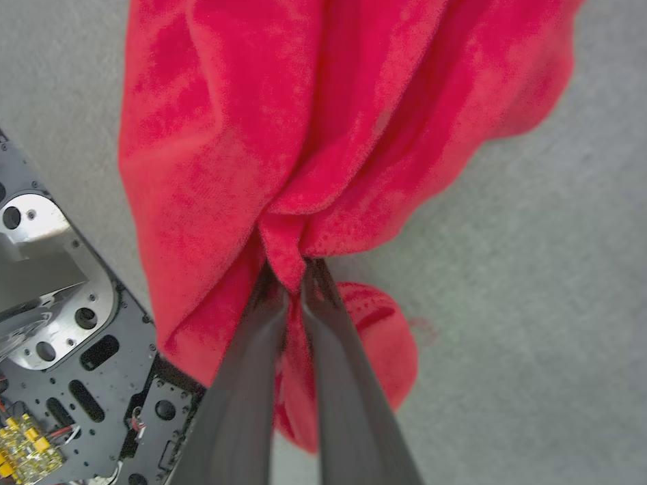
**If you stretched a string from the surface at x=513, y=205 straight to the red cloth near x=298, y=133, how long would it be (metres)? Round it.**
about 0.07 metres

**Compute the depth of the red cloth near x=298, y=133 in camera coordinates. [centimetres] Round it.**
about 10 centimetres

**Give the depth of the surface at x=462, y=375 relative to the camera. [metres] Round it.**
about 0.13 metres

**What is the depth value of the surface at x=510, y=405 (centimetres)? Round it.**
about 13 centimetres

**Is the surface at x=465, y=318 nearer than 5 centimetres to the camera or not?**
no

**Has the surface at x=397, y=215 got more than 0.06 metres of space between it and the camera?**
yes

